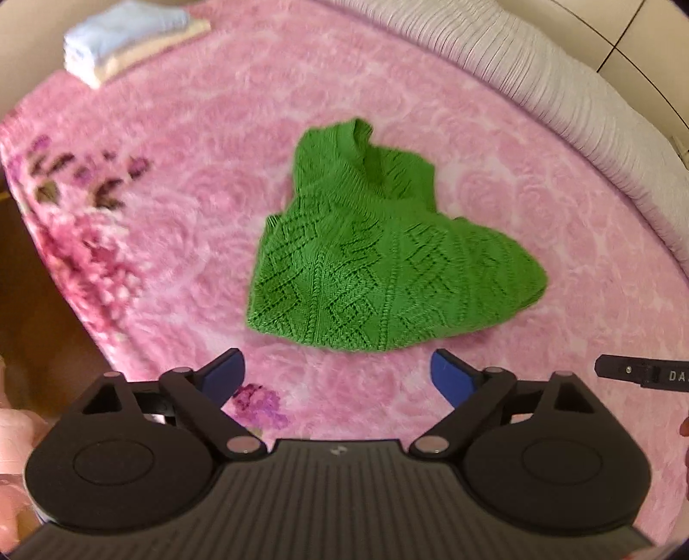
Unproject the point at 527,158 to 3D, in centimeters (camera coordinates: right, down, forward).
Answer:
(39.4, -24.8, 55.9)

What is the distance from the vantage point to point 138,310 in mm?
316

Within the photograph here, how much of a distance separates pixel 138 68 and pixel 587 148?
3.507 feet

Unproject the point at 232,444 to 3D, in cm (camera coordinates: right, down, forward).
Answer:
(-2.3, 3.6, 6.1)

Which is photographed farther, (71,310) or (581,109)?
(581,109)

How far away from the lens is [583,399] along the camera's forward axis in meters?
0.070

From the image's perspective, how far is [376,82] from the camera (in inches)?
22.28

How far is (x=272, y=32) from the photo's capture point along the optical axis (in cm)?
60.3

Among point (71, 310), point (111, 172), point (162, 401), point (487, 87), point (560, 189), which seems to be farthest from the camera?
point (487, 87)

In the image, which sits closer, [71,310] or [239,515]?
[239,515]

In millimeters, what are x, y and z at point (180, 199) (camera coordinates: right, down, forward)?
(-210, -104, 383)

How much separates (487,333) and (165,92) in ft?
2.195

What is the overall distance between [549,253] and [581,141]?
399 mm

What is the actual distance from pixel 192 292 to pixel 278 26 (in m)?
0.706

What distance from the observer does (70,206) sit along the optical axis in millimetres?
338

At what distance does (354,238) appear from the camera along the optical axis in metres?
0.344

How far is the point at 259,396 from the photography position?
0.309 meters

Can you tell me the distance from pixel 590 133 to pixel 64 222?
1074 millimetres

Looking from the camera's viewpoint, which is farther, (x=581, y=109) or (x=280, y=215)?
(x=581, y=109)

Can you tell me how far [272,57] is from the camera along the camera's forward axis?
1.827 ft

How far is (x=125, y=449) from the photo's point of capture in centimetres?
5.1

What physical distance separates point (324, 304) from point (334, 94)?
41.5cm

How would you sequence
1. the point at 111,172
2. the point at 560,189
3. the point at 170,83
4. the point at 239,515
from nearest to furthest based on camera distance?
the point at 239,515 < the point at 111,172 < the point at 170,83 < the point at 560,189
